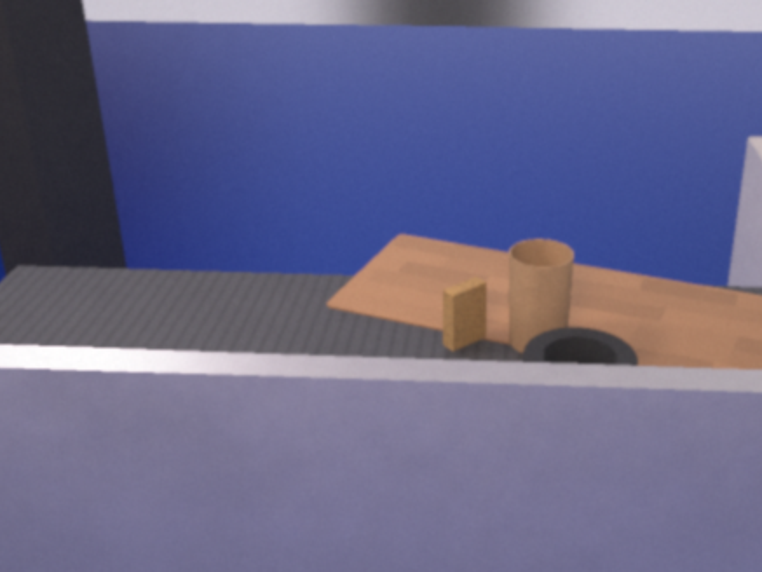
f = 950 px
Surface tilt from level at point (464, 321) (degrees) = 90
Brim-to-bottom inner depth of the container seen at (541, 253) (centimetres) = 11
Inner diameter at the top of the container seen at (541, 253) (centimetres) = 7
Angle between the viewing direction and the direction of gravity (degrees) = 62
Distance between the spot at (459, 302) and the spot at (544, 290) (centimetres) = 10
